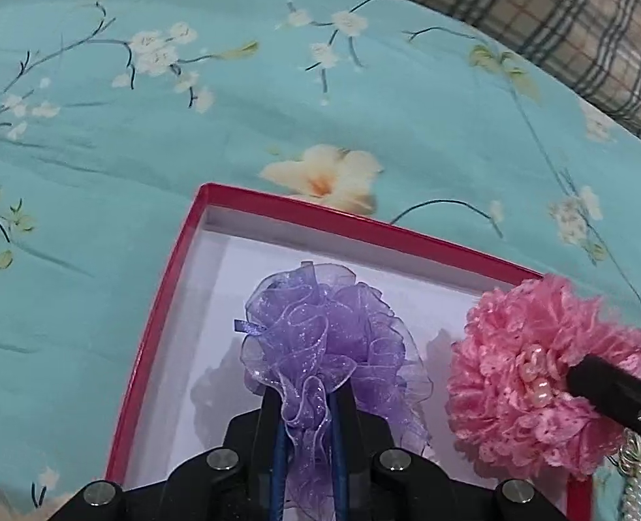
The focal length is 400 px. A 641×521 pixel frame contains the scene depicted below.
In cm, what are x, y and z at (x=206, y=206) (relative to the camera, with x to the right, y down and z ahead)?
(-5.2, -2.5, 17.9)

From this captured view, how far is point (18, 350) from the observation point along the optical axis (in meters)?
0.136

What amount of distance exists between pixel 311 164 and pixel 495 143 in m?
0.141

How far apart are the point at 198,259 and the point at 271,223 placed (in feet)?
0.125

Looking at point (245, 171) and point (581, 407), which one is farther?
point (245, 171)

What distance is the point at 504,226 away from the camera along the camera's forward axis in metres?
0.244

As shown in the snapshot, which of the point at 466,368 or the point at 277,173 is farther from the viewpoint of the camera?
the point at 277,173

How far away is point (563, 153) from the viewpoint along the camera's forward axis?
28.7 cm

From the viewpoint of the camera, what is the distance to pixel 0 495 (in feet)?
0.332

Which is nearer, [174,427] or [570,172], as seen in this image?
[174,427]

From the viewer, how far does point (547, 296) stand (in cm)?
15.3

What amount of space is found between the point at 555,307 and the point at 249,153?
6.71 inches

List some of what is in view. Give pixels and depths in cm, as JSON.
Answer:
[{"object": "purple ruffled hair flower", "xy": [326, 340], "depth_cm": 11.1}, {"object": "pink flower", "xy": [535, 379], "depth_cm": 13.9}, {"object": "red-rimmed box", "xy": [170, 294], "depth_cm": 15.2}, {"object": "turquoise flowered bedspread", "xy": [130, 125], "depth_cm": 19.8}]

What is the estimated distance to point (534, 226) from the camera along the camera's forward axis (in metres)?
0.255

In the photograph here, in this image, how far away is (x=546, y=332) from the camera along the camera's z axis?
5.76 inches

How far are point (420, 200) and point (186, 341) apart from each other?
6.03 inches

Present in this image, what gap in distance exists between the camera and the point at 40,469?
11.5 cm

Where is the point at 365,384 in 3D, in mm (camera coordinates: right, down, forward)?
(14, 37, 117)
